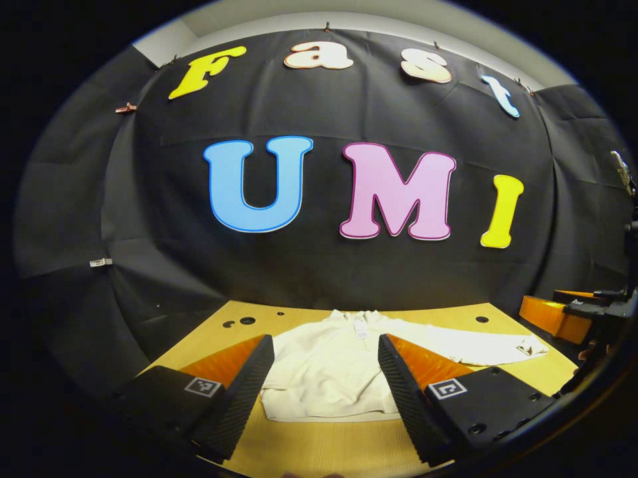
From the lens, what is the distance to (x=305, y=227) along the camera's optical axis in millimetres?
606

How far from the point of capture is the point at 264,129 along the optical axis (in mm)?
544

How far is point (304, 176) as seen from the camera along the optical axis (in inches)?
22.44

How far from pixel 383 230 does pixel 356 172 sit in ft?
0.657

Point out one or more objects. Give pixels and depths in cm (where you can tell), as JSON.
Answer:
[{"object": "cloth wall", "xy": [330, 266], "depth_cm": 64.2}, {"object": "table", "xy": [316, 447]}, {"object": "garment", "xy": [330, 369], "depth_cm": 39.8}]

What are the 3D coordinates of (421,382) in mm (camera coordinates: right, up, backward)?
(49, -81, -73)

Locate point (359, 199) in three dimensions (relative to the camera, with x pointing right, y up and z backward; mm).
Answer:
(110, 124, -569)

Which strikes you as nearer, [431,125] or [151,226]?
[431,125]

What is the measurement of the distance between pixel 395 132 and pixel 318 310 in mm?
708

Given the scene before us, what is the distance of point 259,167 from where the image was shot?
1.866 ft

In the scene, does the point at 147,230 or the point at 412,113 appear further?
the point at 147,230

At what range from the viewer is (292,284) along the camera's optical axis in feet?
2.254

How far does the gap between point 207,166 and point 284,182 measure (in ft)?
0.886

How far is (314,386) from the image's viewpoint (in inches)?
13.38

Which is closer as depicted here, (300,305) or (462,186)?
(462,186)

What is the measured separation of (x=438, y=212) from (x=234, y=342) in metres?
0.725

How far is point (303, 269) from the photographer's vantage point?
65.7cm

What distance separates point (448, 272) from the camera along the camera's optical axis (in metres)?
0.600
